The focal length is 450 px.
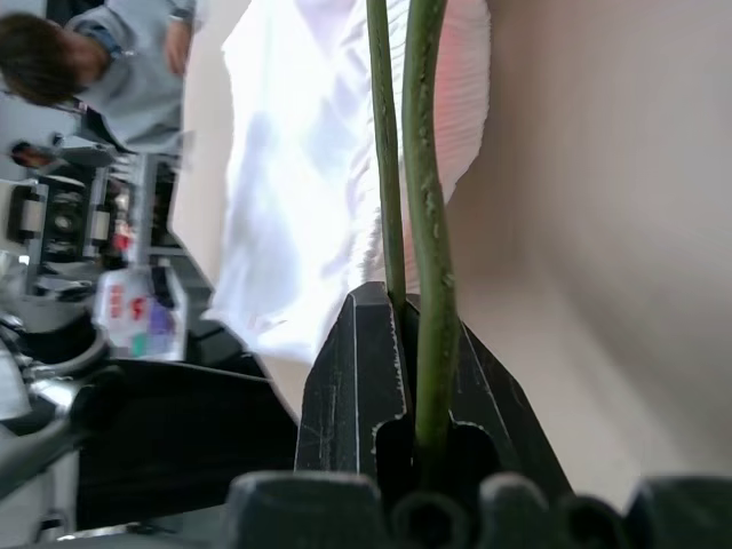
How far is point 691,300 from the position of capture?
106 mm

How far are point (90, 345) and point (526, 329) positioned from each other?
1.326 feet

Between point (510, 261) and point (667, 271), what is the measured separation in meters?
0.045

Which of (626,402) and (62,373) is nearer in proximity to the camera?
(626,402)

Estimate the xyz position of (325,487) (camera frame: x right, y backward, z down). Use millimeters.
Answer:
(-4, -48, 23)

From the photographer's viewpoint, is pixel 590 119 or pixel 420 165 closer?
pixel 420 165

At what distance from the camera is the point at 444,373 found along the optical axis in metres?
0.060

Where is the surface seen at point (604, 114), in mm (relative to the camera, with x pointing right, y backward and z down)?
(68, -124, -44)

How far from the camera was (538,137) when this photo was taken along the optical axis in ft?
0.454

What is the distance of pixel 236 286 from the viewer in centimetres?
34.3

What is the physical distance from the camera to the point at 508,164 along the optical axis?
0.147 metres

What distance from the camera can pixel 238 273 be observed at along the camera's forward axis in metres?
0.340

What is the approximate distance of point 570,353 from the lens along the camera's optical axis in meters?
0.129

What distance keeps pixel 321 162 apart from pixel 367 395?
0.175 metres

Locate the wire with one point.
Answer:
(426, 229)

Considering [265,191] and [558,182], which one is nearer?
[558,182]

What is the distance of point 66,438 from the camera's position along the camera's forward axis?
38.6 cm

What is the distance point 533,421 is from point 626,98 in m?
0.102
